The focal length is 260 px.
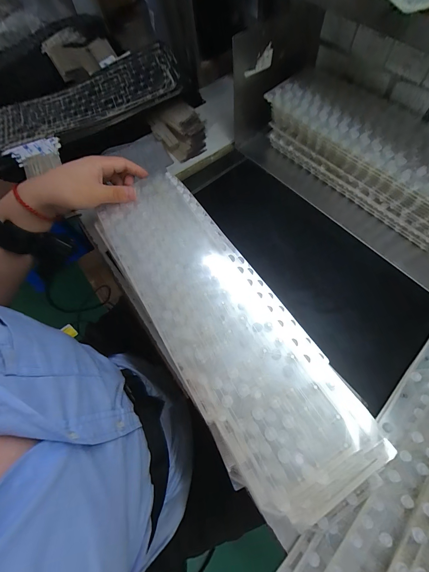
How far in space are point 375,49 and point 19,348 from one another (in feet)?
2.015

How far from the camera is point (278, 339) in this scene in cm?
27.1

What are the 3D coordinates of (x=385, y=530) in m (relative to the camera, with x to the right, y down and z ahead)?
(0.163, 0.234, 0.253)

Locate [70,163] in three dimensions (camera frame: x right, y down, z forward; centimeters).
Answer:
(-19.0, -16.2, 35.1)

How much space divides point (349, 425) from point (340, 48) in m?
0.570

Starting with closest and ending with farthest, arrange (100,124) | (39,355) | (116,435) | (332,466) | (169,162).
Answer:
1. (332,466)
2. (39,355)
3. (116,435)
4. (100,124)
5. (169,162)

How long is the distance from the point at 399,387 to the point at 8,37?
42.77 inches

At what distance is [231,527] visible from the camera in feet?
1.572

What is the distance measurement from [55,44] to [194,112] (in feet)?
1.023

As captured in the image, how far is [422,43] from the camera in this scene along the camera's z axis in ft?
0.864

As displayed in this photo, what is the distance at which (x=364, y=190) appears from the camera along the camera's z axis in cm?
42.3

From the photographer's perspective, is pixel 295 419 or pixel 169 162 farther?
pixel 169 162

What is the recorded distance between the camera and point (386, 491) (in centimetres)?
26.3

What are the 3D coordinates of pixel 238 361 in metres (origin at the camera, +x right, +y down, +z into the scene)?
(0.024, 0.075, 0.264)

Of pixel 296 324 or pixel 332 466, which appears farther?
pixel 296 324

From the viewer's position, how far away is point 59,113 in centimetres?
47.2

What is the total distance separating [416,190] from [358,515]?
389 mm

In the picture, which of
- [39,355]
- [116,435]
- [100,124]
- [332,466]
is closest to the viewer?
[332,466]

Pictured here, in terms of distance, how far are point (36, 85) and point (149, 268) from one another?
0.616 meters

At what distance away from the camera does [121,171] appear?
0.390m

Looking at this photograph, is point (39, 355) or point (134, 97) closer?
point (39, 355)

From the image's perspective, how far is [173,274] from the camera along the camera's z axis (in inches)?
12.36

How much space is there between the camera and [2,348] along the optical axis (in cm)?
21.3
